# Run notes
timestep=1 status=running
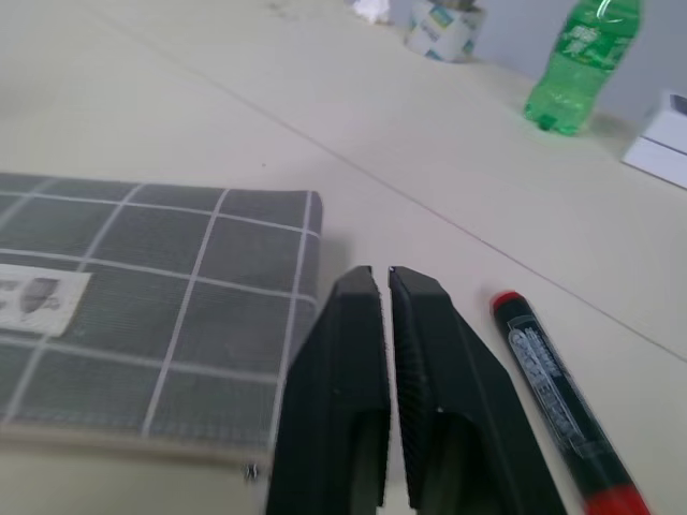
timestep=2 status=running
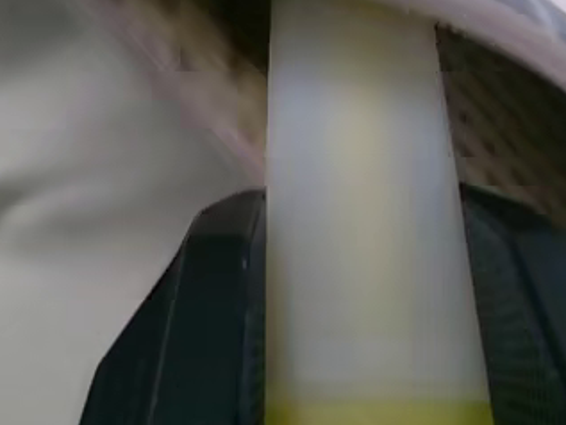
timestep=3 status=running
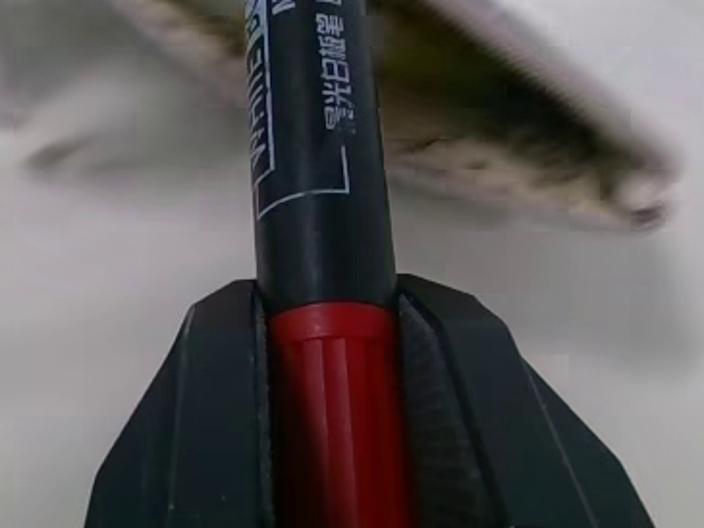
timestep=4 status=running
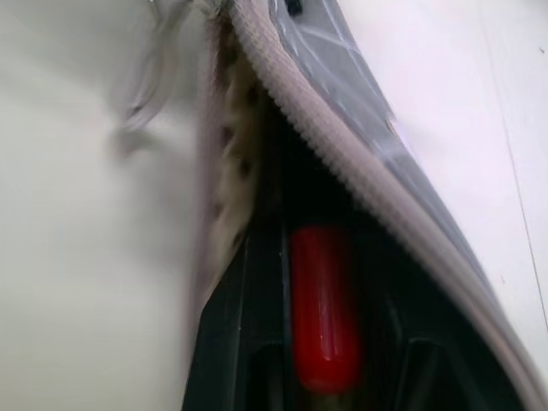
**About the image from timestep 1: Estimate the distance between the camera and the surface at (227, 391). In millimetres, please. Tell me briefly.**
Around 143 millimetres.

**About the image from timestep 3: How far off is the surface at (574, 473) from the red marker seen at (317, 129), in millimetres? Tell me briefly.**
Somewhere around 51 millimetres.

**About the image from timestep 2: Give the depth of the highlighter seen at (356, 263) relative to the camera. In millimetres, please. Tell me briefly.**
Close to 84 millimetres.

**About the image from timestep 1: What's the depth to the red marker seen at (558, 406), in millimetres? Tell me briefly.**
Roughly 176 millimetres.

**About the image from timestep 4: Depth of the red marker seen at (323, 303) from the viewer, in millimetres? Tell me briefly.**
Its depth is about 67 millimetres.

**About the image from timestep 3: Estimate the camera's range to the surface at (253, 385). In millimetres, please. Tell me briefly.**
Somewhere near 70 millimetres.

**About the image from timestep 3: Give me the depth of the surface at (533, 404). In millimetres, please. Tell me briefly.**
It's about 70 millimetres away.

